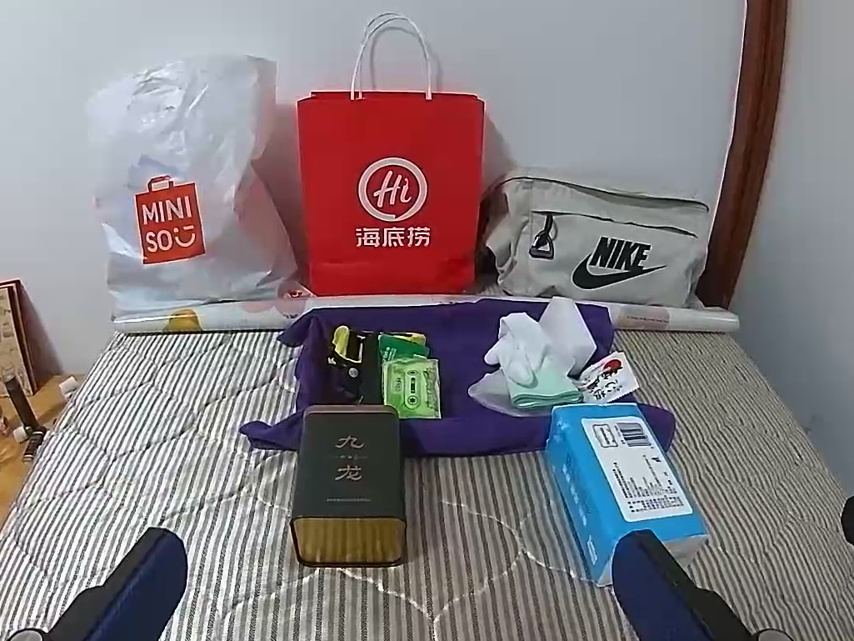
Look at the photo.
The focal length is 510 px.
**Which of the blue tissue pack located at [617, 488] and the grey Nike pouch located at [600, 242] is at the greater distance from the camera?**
I think the grey Nike pouch.

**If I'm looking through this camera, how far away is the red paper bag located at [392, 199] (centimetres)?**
Somewhere near 61.5 centimetres.

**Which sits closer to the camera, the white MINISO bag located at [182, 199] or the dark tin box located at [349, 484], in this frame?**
Going with the dark tin box.

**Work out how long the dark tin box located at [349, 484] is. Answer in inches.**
I'd say 5.2 inches.

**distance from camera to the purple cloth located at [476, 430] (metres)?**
That's 0.454 metres.

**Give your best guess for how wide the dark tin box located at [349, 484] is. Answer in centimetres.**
Close to 7.9 centimetres.

